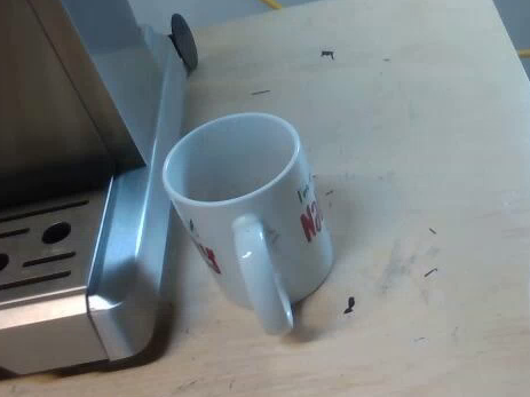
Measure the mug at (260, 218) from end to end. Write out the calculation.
True size: about 12.2 cm
Endpoints: (211, 121), (301, 299)
Apparent size = sqrt((301 - 211)^2 + (299 - 121)^2) = 199 px
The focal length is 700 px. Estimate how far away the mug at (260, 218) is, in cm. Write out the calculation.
Depth = focal length * true size / apparent size = 700 * 12.2 / 199 = 42.9 cm
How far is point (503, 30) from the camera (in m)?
0.61
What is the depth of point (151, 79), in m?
0.53
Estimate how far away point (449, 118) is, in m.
0.55
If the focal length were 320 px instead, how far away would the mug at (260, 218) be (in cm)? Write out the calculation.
Depth = focal length * true size / apparent size = 320 * 12.2 / 199 = 19.6 cm
